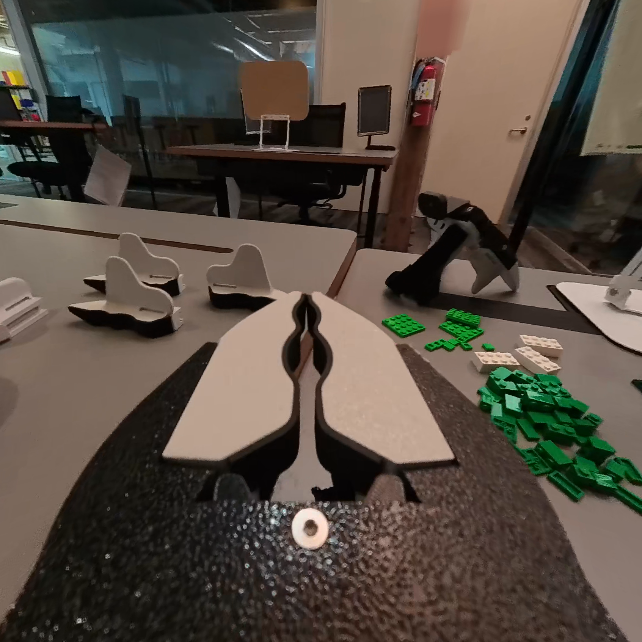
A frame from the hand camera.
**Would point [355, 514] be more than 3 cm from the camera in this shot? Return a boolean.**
true

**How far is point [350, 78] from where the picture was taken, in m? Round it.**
3.10 m

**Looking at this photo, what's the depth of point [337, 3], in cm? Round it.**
284 cm

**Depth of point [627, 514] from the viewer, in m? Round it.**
0.18 m

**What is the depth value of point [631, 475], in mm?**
195 mm

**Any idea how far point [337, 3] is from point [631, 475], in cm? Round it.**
406 cm

